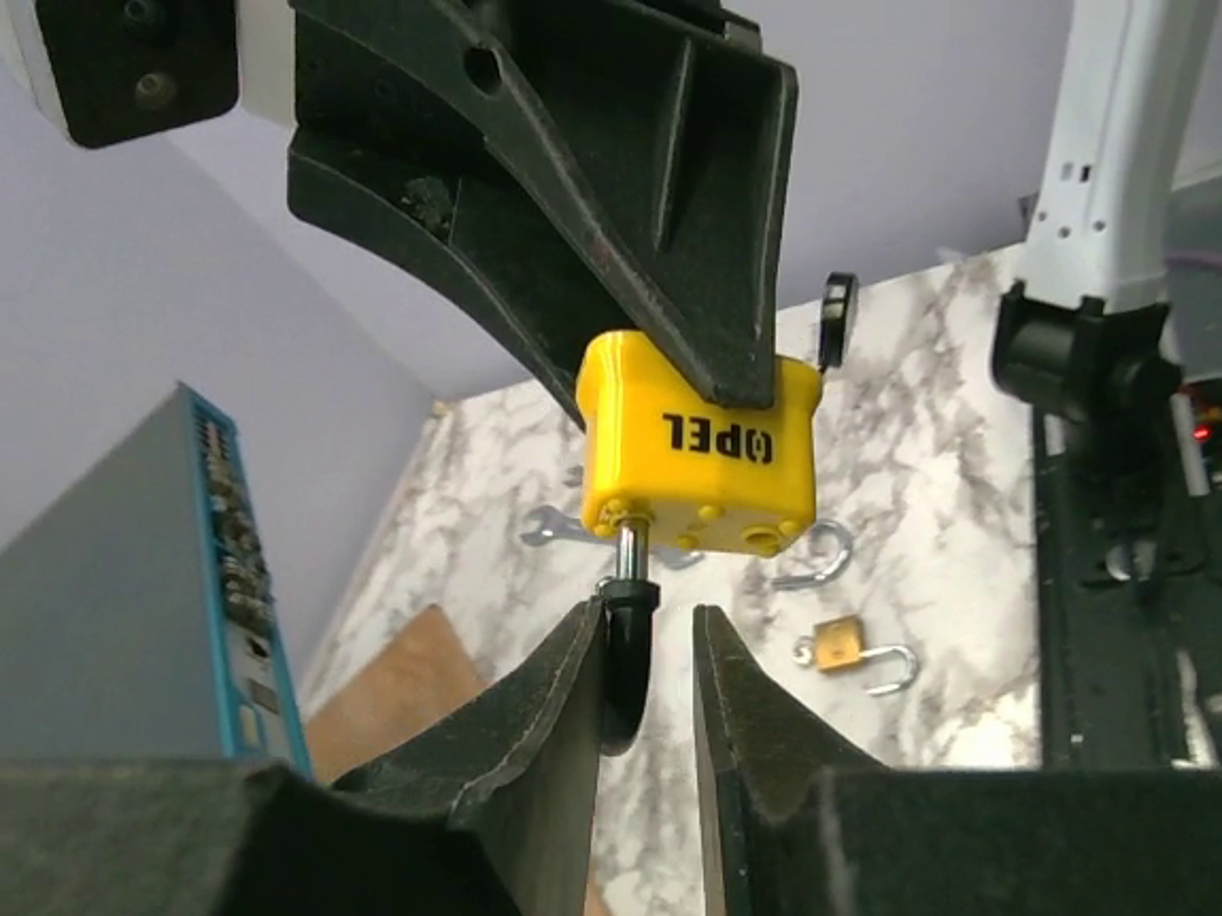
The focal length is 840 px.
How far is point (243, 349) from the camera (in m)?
0.875
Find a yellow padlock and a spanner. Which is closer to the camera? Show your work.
Yellow padlock: at (719, 479), depth ~ 15.5 cm
Spanner: at (549, 526), depth ~ 81.7 cm
Comparison: 15.5 < 81.7
Answer: yellow padlock
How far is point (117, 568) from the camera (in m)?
0.458
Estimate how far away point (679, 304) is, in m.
0.156
